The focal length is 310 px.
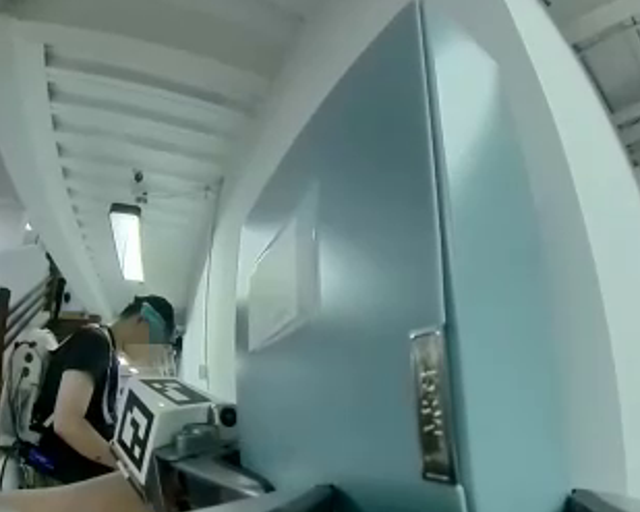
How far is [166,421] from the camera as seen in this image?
25.0 cm

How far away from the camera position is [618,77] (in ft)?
3.758

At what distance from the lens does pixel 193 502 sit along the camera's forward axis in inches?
7.89

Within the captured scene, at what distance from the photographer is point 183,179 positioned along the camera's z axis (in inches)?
98.06

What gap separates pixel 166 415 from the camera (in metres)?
0.252

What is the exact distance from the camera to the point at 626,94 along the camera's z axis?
1197 mm

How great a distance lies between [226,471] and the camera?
0.207 m
